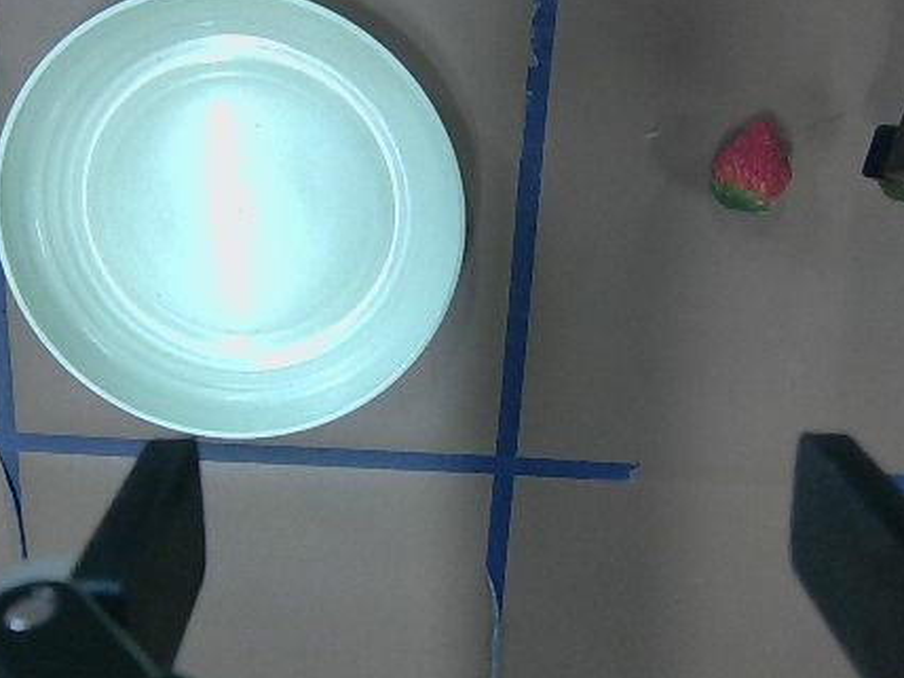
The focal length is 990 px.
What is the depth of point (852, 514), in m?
0.12
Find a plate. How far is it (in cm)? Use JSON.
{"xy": [231, 193], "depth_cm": 42.7}
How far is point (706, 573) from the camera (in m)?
0.49
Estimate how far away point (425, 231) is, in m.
0.42
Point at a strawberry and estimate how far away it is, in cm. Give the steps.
Location: (752, 172)
Edge pixels: (722, 202), (782, 142)
Size in pixels = sqrt((782 - 722)**2 + (202 - 142)**2) = 85 px
Actual size ~ 3.5 cm
Depth = focal length * actual size / size in pixels = 990 * 3.5 / 85 = 40.8 cm
